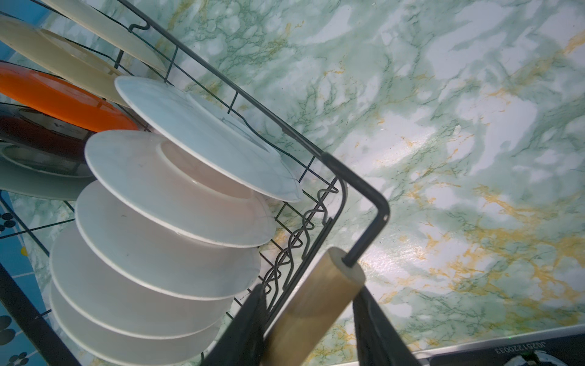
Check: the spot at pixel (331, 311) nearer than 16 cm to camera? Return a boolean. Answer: true
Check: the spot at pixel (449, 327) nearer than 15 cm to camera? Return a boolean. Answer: false
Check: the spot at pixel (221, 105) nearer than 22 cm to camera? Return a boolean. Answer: false
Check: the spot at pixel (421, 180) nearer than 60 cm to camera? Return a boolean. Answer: true
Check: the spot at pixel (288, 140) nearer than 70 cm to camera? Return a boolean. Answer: true
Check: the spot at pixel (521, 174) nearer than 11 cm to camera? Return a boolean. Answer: false
